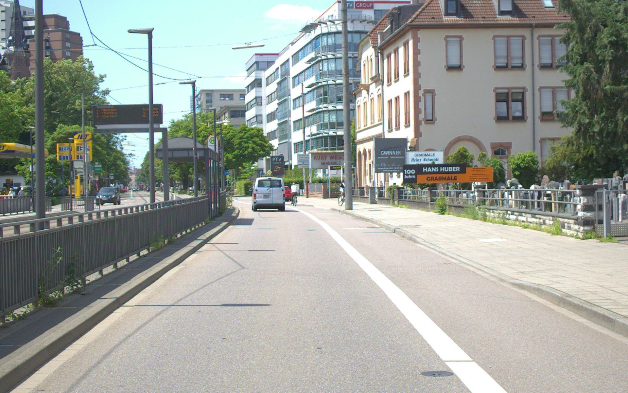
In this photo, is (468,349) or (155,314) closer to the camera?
(468,349)

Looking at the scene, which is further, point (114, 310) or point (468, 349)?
point (114, 310)

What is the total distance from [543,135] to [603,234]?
49.6m

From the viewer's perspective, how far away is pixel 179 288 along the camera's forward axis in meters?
15.8

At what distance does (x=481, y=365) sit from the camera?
9.17 meters

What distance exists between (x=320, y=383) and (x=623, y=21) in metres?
27.6

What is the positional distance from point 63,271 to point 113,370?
15.3ft

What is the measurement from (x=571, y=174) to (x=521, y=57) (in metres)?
14.2

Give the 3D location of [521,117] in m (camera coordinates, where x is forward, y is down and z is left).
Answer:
(72.45, -4.80, -13.54)

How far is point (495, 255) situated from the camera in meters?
23.5

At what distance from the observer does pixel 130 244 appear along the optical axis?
18.6 meters

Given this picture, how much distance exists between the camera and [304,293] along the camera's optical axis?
15.2 m

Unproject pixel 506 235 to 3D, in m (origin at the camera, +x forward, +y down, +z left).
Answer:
(30.20, 1.16, -5.24)

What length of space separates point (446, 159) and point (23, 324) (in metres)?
51.8

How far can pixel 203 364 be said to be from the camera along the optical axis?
29.9 feet

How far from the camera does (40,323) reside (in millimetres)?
10924

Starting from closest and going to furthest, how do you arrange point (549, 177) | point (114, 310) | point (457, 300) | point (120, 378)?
point (120, 378), point (114, 310), point (457, 300), point (549, 177)

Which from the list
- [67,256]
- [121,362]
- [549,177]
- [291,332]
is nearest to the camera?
[121,362]

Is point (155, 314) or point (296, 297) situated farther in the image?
point (296, 297)

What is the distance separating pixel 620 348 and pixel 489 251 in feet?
47.8

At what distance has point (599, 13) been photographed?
32.1 m

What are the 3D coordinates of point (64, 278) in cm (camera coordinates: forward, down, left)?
(1320, 101, 292)

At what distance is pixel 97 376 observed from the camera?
8.43m
